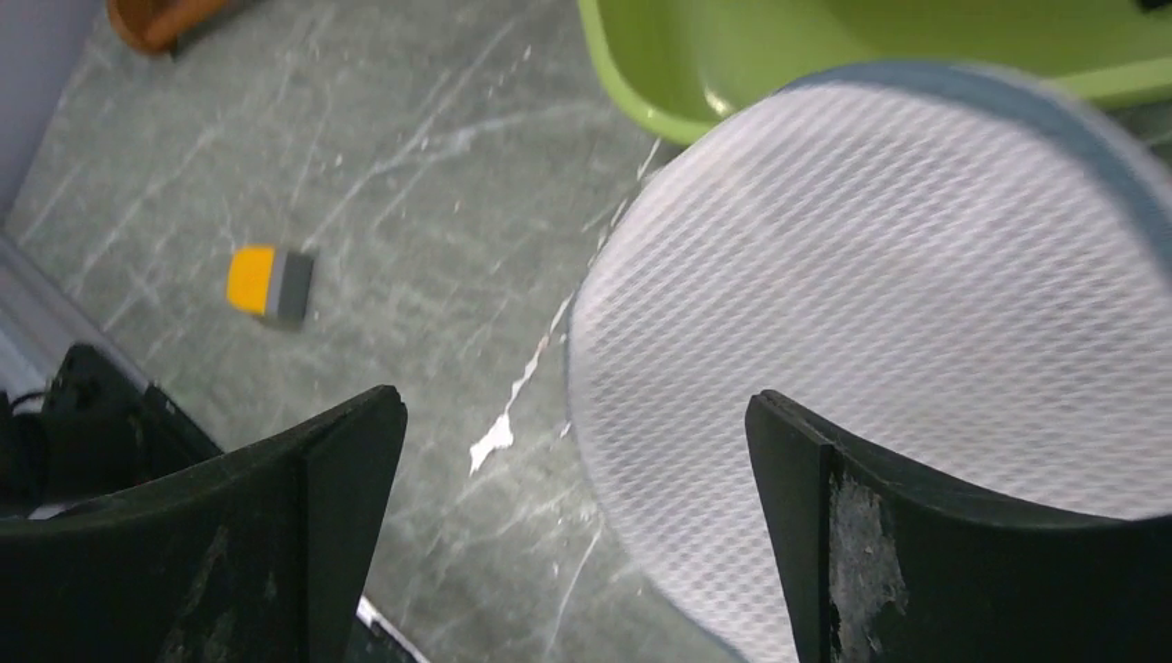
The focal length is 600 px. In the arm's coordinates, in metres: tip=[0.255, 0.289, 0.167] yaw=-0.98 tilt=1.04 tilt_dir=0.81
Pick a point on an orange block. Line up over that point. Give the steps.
Orange block: pixel (270, 281)
Where the gripper would land: (613, 404)
Gap right in the image: about -0.262 m
Gap up in the image: about 0.077 m
Image right, in the arm's axes = (cos(yaw), sin(yaw)) = (cos(-0.98), sin(-0.98)) = (0.557, -0.830)
Image up, in the arm's axes = (-sin(yaw), cos(yaw)) = (0.830, 0.557)
Move = gap right * image right + gap up * image up = -0.262 * (0.557, -0.830) + 0.077 * (0.830, 0.557) = (-0.082, 0.260) m
Target = tip + move = (0.255, 0.289) + (-0.082, 0.260) = (0.173, 0.549) m
Length of the move = sqrt((-0.082)^2 + 0.260^2) = 0.273 m
Lined up before moving (within 0.02 m)? 0.273 >= 0.02, so no
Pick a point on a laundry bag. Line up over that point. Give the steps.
Laundry bag: pixel (885, 346)
Where the gripper would land: (613, 404)
Gap right in the image: about 0.074 m
Gap up in the image: about 0.015 m
Image right, in the arm's axes = (cos(yaw), sin(yaw)) = (cos(-0.98), sin(-0.98)) = (0.557, -0.830)
Image up, in the arm's axes = (-sin(yaw), cos(yaw)) = (0.830, 0.557)
Move = gap right * image right + gap up * image up = 0.074 * (0.557, -0.830) + 0.015 * (0.830, 0.557) = (0.054, -0.053) m
Target = tip + move = (0.255, 0.289) + (0.054, -0.053) = (0.309, 0.236) m
Length of the move = sqrt(0.054^2 + (-0.053)^2) = 0.076 m
Lined up before moving (within 0.02 m)? 0.076 >= 0.02, so no
